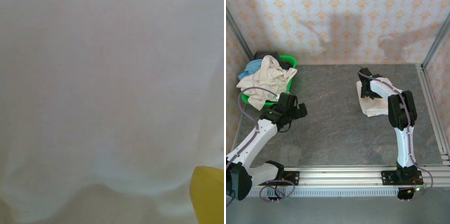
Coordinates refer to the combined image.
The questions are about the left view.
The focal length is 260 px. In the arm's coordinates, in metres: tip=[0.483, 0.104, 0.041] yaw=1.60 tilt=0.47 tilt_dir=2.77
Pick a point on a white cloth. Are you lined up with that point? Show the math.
White cloth: at (83, 58)
Spot straight below the gripper: (79, 162)
Offset right in the picture ≈ 0.003 m
Offset up in the picture ≈ 0.045 m
Picture right, in the arm's axes = (cos(yaw), sin(yaw)) = (cos(1.60), sin(1.60)) = (-0.029, 1.000)
Picture up, in the arm's axes = (-sin(yaw), cos(yaw)) = (-1.000, -0.029)
Move = offset right * picture right + offset up * picture up = 0.003 * (-0.029, 1.000) + 0.045 * (-1.000, -0.029) = (-0.045, 0.002) m
New position = tip + move = (0.483, 0.104) + (-0.045, 0.002) = (0.438, 0.106) m
Distance to move = sqrt((-0.045)^2 + 0.002^2) = 0.045 m
Lined up (within 0.02 m)? 0.045 >= 0.02, so no
